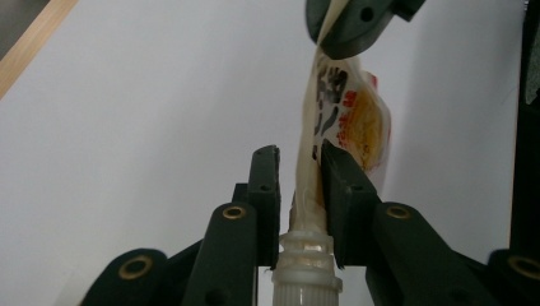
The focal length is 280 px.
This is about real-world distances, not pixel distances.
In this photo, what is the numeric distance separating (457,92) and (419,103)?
31 mm

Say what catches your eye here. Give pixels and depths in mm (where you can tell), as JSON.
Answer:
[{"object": "white screw spout", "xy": [307, 268], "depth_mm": 73}, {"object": "pouch", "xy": [353, 121]}]

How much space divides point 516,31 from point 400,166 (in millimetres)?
155

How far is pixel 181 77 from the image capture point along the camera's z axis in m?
0.278

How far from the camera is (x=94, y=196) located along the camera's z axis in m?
0.245

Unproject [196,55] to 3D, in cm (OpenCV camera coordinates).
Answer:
(-7.6, -10.1, 28.5)

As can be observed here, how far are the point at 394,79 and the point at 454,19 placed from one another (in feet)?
0.267

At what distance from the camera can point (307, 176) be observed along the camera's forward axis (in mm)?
98

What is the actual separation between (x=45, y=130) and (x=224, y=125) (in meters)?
0.196

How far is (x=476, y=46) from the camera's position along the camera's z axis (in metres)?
0.230

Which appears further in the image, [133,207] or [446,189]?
[133,207]

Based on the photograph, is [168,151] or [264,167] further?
[168,151]

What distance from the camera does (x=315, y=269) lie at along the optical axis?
0.240ft

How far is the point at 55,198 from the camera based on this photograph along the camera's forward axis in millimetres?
252

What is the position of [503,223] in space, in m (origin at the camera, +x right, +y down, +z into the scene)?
(0.153, 0.046, 0.180)

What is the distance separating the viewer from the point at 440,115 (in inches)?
8.46

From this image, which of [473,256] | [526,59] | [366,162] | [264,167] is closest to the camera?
[264,167]

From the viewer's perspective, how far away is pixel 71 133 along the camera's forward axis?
0.276 metres
